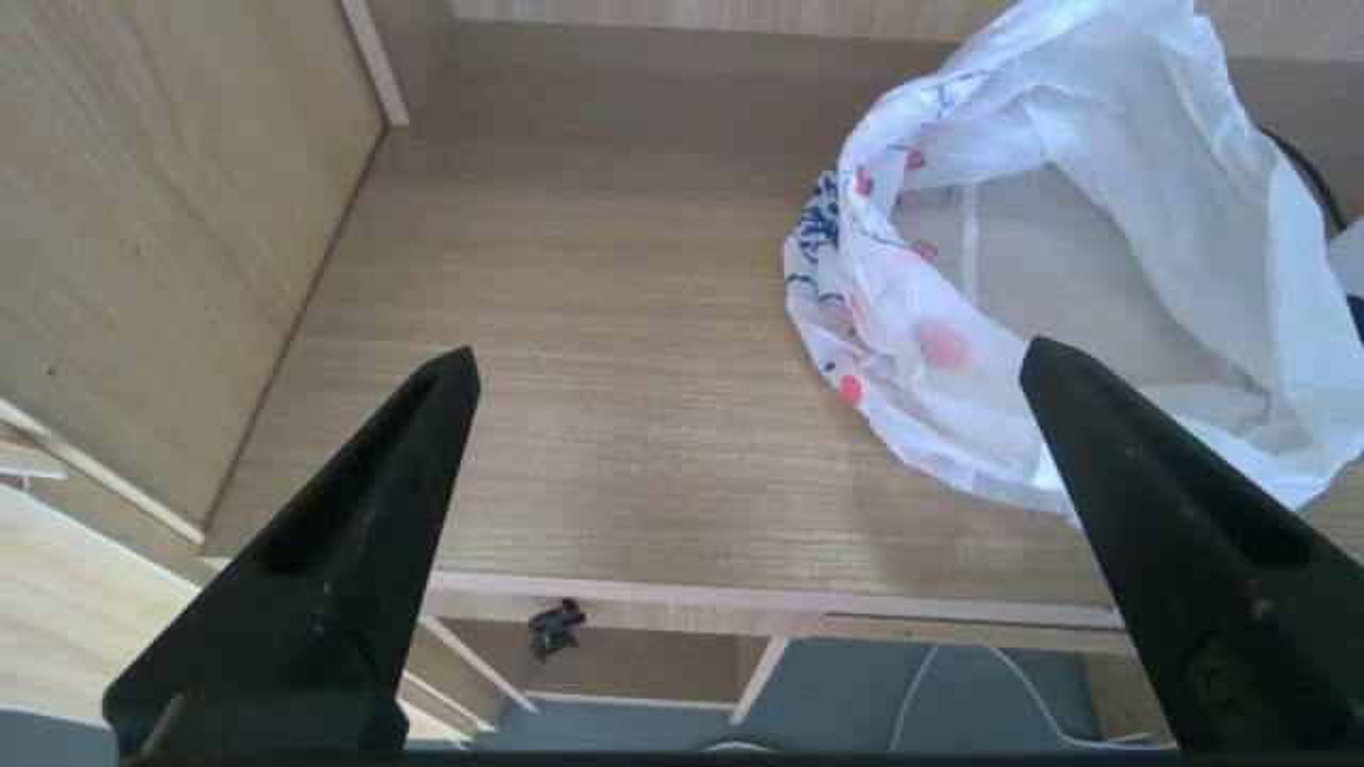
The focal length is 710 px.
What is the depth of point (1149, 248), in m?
0.407
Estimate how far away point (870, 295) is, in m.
0.340
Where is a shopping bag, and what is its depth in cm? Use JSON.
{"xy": [1066, 254], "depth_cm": 42.9}
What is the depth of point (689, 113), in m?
0.496
